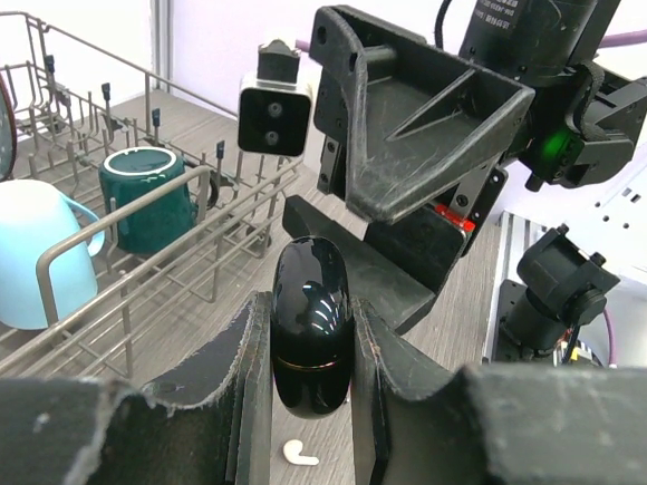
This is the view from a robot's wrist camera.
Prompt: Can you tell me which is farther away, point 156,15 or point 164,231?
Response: Point 156,15 is further away.

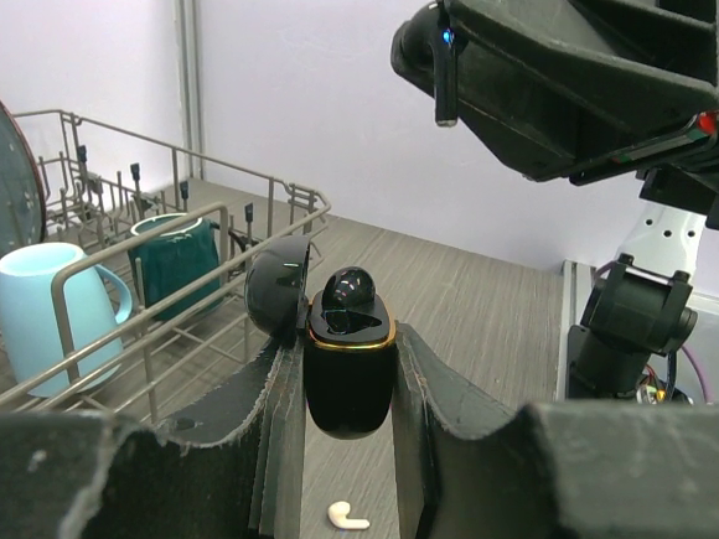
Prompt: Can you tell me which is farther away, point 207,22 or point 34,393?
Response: Point 207,22 is further away.

